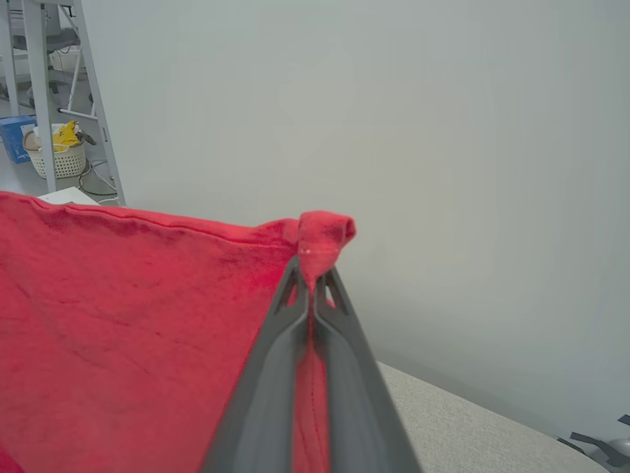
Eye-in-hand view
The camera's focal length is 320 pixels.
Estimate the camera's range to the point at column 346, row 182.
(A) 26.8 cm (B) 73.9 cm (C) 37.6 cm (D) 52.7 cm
D
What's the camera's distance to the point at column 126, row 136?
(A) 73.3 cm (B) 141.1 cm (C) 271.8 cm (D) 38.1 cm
A
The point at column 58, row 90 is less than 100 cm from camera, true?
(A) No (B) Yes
A
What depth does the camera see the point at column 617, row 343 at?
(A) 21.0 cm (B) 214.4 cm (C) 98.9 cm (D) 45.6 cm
D
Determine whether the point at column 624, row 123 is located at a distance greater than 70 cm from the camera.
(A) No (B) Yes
A
